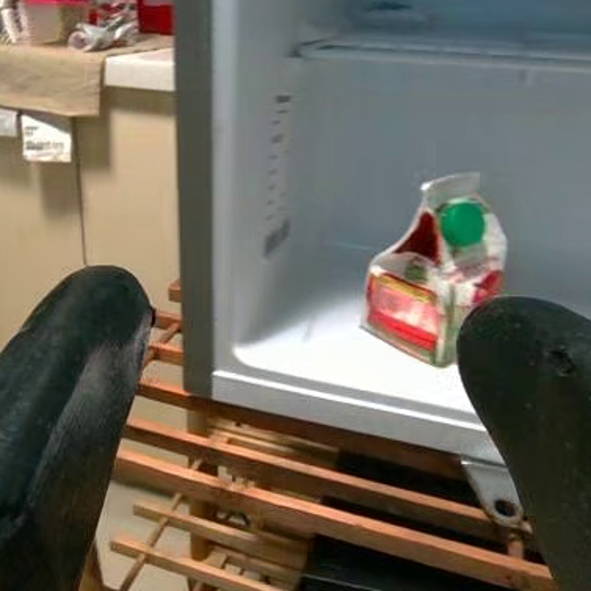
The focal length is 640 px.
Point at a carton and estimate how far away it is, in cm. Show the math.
Pixel: (436, 290)
Opposite edges: (391, 344), (484, 200)
Size in the image = √((484 - 391)² + (344 - 200)²) = 171 px
Real size ≈ 11.2 cm
Depth = focal length × real size / size in the image = 640 × 11.2 / 171 = 41.9 cm
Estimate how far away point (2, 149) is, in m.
0.941
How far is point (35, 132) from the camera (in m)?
0.873
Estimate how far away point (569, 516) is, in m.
0.074
